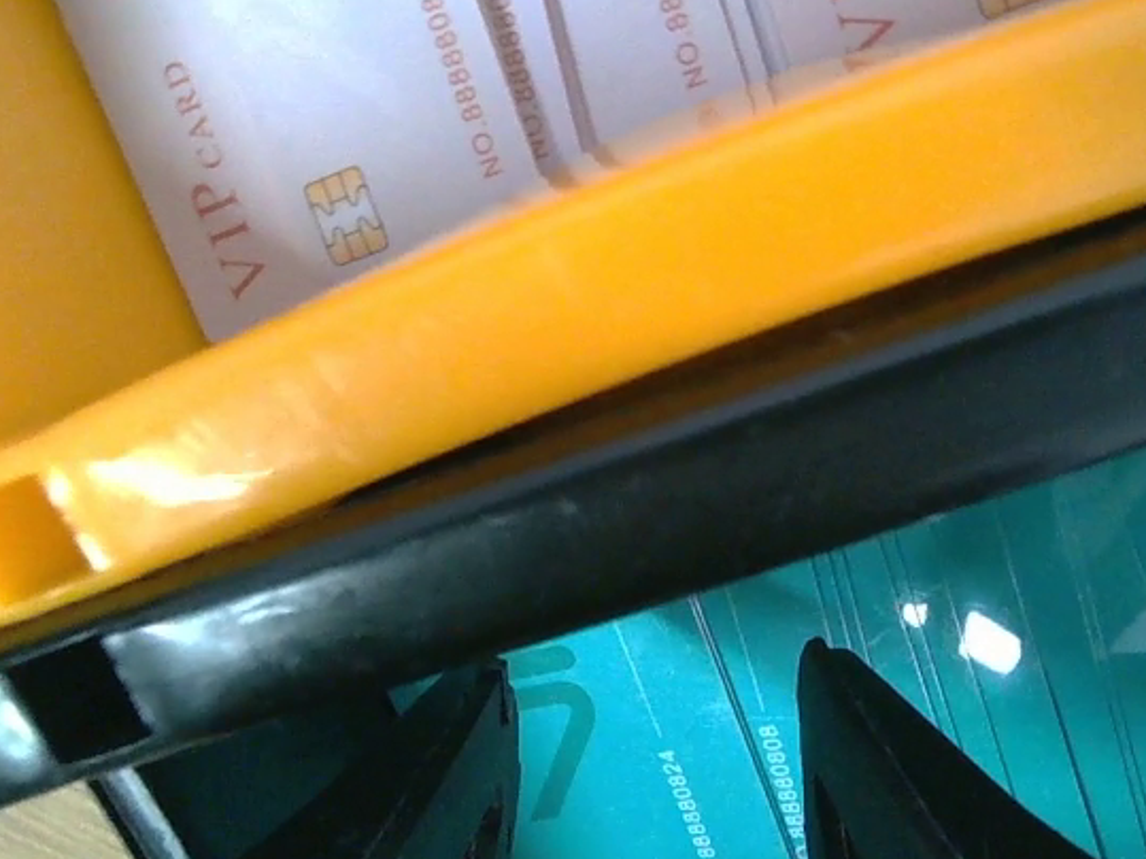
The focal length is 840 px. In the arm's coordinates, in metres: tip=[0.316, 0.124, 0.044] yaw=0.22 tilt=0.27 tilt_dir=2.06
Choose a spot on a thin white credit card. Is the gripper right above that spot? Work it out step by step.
Thin white credit card: at (290, 54)
Where the gripper would land: (669, 612)
Gap right in the image ≈ -0.047 m
Gap up in the image ≈ 0.075 m
Image right, in the arm's axes = (cos(yaw), sin(yaw)) = (cos(0.22), sin(0.22)) = (0.976, 0.218)
Image up, in the arm's axes = (-sin(yaw), cos(yaw)) = (-0.218, 0.976)
Move = gap right × image right + gap up × image up = -0.047 × (0.976, 0.218) + 0.075 × (-0.218, 0.976) = (-0.062, 0.063) m
New position = tip + move = (0.316, 0.124) + (-0.062, 0.063) = (0.254, 0.187) m
Distance to move = √((-0.062)² + 0.063²) = 0.088 m
Lined up (within 0.02 m)? 0.088 ≥ 0.02, so no
